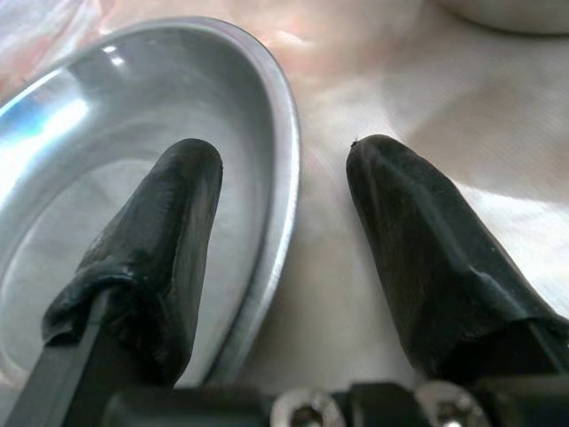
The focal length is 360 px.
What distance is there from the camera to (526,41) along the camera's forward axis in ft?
0.35

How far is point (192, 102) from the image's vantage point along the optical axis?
0.15m

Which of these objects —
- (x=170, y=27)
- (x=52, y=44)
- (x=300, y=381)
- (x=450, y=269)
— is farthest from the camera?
(x=52, y=44)

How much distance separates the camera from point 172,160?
0.250 ft

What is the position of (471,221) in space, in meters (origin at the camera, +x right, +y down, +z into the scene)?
(0.032, 0.002, 0.060)

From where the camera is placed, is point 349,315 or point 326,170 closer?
point 349,315

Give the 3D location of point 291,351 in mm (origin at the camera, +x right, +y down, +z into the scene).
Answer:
(2, 36, 88)

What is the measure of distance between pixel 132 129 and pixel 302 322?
0.12 meters

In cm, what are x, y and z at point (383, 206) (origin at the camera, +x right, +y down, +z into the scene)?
(2.1, 0.0, 7.5)

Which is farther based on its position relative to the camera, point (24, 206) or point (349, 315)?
point (24, 206)

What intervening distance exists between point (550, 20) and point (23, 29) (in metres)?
0.37

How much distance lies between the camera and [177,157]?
0.255ft

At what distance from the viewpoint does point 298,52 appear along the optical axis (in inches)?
5.64

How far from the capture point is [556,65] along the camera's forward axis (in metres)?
0.10

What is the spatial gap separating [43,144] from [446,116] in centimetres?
17.6

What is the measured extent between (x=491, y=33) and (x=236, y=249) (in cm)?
10.6

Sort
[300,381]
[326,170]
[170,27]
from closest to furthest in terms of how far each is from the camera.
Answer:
[300,381]
[326,170]
[170,27]

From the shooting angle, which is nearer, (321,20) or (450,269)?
(450,269)

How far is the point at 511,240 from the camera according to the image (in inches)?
3.39

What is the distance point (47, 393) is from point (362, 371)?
61mm

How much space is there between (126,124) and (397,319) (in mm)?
147

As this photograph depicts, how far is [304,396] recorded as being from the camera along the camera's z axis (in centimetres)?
4.7

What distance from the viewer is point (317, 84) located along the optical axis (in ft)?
0.44
